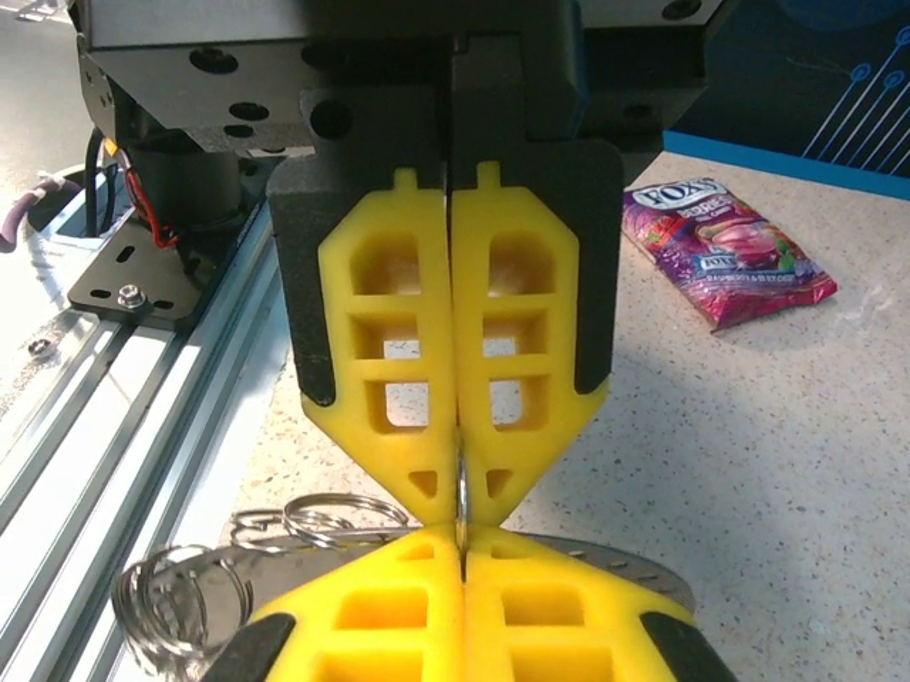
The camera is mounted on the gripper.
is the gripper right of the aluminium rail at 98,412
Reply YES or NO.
YES
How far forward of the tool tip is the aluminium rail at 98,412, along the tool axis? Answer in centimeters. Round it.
16 centimeters
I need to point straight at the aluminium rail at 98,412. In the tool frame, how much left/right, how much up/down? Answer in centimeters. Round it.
18 centimeters left / 8 centimeters down
